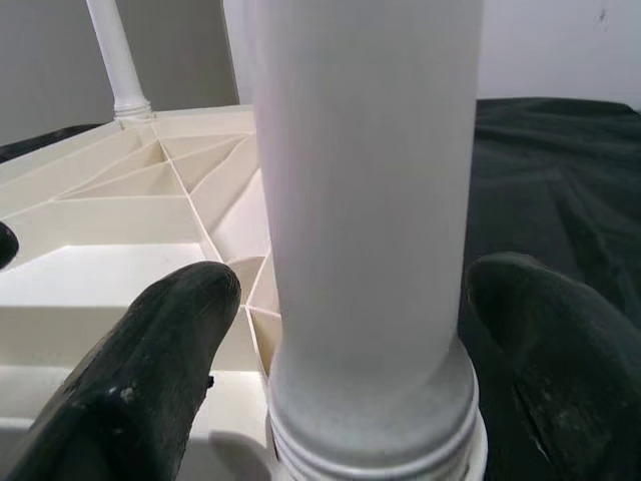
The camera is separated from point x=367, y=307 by 0.068 meters.
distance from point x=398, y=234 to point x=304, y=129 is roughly 0.021 meters
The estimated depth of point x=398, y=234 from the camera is 0.061 meters.
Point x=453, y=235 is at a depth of 0.066 meters.
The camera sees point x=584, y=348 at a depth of 0.062 meters.
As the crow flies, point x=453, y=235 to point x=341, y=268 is 0.019 meters.
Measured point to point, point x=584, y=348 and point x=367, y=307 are 0.034 meters apart.
